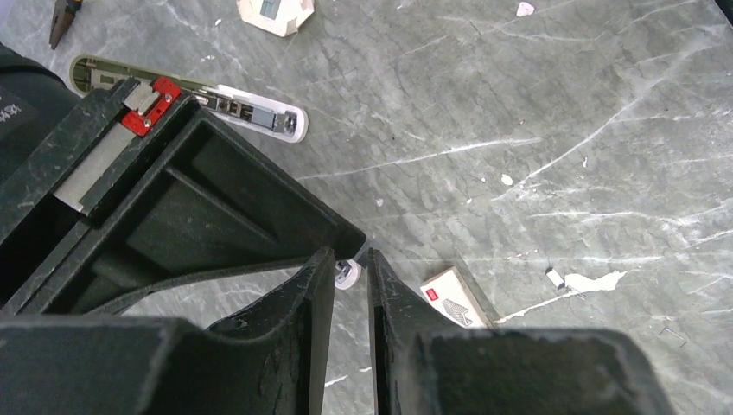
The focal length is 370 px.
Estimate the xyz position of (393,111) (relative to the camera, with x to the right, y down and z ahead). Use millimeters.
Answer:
(21, -73, 278)

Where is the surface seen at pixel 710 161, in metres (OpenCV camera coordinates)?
(0.189, -0.027, 0.202)

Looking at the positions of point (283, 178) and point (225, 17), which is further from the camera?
point (225, 17)

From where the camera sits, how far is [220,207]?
135mm

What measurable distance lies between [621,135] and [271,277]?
29.5cm

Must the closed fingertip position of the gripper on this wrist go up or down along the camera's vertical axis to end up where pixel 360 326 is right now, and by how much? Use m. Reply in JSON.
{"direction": "down", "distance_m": 0.081}

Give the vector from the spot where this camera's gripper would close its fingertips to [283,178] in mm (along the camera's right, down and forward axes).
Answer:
(-25, -29, -5)

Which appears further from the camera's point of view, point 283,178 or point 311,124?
point 311,124

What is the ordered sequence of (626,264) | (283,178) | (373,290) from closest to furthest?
(373,290)
(283,178)
(626,264)

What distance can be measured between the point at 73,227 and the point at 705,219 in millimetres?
299

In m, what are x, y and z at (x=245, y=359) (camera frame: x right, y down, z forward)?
(-0.014, 0.018, 0.044)

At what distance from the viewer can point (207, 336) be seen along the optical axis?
0.04m

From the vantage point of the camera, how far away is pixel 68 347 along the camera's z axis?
0.03 metres

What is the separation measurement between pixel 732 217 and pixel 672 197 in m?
0.03

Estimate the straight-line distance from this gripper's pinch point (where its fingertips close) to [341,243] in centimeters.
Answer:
0.8

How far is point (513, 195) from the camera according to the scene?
24.8 centimetres

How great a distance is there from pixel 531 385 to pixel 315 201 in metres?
0.13

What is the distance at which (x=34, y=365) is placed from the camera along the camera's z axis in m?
0.03

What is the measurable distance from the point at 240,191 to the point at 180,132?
2.9 cm

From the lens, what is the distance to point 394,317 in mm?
79

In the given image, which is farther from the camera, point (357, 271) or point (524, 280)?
point (357, 271)

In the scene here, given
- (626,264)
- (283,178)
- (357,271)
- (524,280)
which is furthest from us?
(357,271)

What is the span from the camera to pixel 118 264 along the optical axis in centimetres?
12.4

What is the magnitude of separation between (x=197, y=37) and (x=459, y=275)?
0.32 m

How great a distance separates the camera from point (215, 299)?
0.39 metres

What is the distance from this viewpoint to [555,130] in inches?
9.16

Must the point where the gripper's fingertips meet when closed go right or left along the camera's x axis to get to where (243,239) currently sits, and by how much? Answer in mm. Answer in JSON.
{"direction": "left", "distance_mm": 40}
